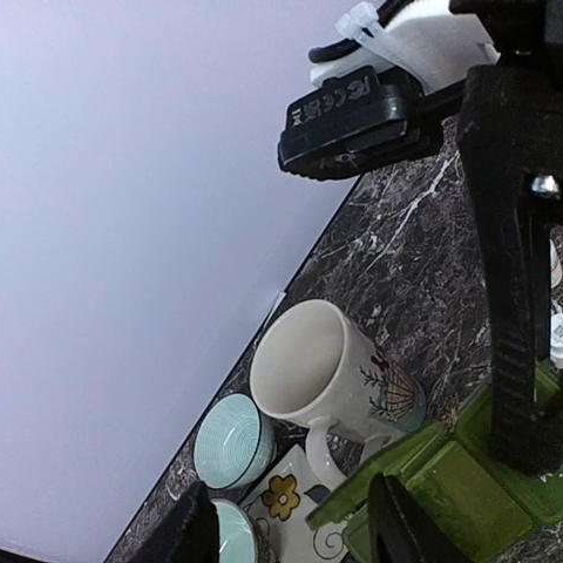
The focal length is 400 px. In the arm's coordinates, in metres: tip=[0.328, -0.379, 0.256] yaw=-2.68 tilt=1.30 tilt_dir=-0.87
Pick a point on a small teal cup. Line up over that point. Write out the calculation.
Small teal cup: at (236, 446)
Spot straight below the gripper: (365, 513)
Gap right in the image ≈ -0.271 m
Gap up in the image ≈ 0.154 m
Image right, in the arm's axes = (cos(yaw), sin(yaw)) = (cos(-2.68), sin(-2.68)) = (-0.895, -0.445)
Image up, in the arm's axes = (-sin(yaw), cos(yaw)) = (0.445, -0.895)
Move = gap right × image right + gap up × image up = -0.271 × (-0.895, -0.445) + 0.154 × (0.445, -0.895) = (0.311, -0.017) m
New position = tip + move = (0.328, -0.379) + (0.311, -0.017) = (0.639, -0.396) m
Distance to move = √(0.311² + (-0.017)²) = 0.311 m
Lined up already (within 0.02 m)? 0.311 ≥ 0.02, so no
